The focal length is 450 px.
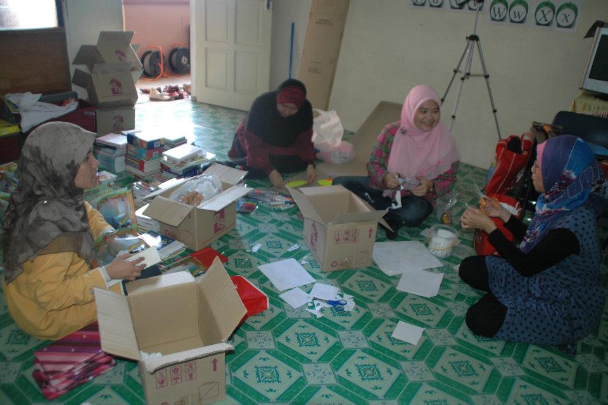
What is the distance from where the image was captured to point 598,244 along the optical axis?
6.34 ft

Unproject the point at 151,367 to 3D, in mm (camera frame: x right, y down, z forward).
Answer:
(-480, 520, 1406)

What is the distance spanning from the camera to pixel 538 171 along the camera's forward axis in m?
2.05

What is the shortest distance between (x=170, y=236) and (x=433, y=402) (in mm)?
1715

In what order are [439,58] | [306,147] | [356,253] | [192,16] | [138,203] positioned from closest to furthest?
[356,253], [138,203], [306,147], [439,58], [192,16]

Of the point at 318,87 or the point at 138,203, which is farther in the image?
the point at 318,87

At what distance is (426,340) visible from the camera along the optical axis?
2143 millimetres

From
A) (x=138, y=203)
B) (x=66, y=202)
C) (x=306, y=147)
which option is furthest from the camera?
(x=306, y=147)

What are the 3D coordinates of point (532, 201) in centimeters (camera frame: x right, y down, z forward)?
(168, -1, 328)

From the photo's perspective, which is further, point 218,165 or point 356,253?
point 218,165

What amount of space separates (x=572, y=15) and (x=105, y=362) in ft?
14.1

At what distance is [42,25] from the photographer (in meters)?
3.95

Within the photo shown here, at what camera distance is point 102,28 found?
4340mm

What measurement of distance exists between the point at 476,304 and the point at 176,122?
3.76 metres

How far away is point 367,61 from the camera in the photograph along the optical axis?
4863 mm

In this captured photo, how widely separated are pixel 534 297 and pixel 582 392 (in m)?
0.43

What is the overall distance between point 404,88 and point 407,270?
2.65m

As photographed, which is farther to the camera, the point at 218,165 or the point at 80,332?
the point at 218,165

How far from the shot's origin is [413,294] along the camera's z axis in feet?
8.11

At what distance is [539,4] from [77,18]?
4.15 metres

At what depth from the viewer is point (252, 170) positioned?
3.64m

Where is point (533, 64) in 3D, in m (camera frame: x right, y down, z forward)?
(2.08, -1.25, 4.05)

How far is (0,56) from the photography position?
11.7 ft
